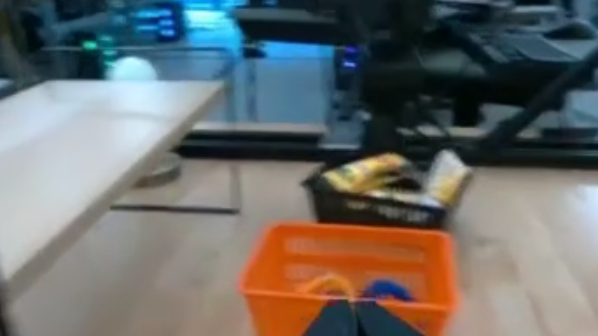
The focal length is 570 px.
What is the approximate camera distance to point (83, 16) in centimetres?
441.0

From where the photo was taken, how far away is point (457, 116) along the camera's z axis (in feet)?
3.652

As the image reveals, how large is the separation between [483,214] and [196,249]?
32.8cm

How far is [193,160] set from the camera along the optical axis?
84.2cm

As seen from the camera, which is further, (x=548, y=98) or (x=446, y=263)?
(x=548, y=98)

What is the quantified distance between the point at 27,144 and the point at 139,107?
11.8 centimetres

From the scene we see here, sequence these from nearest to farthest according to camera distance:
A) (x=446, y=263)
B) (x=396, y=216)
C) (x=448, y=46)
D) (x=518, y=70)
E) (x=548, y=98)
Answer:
(x=446, y=263) < (x=396, y=216) < (x=548, y=98) < (x=518, y=70) < (x=448, y=46)

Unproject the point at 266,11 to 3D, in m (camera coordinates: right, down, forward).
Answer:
(-0.075, -0.362, 1.358)

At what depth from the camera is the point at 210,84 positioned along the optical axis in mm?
598

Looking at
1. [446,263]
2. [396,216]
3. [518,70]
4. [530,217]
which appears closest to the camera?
[446,263]

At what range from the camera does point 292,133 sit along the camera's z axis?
0.895 meters

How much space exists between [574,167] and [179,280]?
56.7 centimetres

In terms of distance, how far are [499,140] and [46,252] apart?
0.667 metres

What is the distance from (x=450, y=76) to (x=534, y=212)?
48.3cm

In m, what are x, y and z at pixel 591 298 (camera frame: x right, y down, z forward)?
(0.256, 0.114, 0.484)

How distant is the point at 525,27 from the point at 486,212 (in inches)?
32.21

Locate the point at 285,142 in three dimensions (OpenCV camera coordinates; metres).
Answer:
(-0.020, -0.037, 0.874)

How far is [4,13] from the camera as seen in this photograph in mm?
4381

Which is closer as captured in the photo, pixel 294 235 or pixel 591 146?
pixel 294 235

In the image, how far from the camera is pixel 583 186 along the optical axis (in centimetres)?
72.8

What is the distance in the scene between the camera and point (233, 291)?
508 mm

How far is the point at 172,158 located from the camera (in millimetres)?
802

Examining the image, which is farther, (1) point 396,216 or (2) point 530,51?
(2) point 530,51
